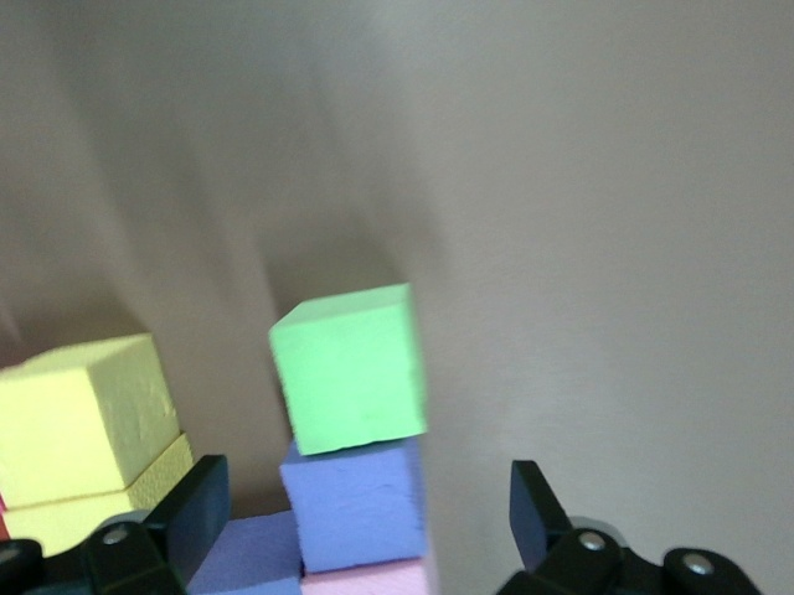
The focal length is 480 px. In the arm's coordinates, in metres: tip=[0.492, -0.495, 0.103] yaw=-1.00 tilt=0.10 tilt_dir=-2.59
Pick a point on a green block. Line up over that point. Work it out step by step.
Green block: at (350, 368)
Where the gripper would land: (376, 430)
Error right in the image ≈ -0.010 m
Error up in the image ≈ 0.028 m
Image right, in the arm's axes = (cos(yaw), sin(yaw)) = (cos(-1.00), sin(-1.00)) = (0.540, -0.841)
Image up, in the arm's axes = (-sin(yaw), cos(yaw)) = (0.841, 0.540)
Move = error right × image right + error up × image up = -0.010 × (0.540, -0.841) + 0.028 × (0.841, 0.540) = (0.018, 0.024) m
Target = tip + move = (0.492, -0.495) + (0.018, 0.024) = (0.510, -0.471) m
Distance to move = √(0.018² + 0.024²) = 0.030 m
Lined up before moving (within 0.02 m)? 0.030 ≥ 0.02, so no
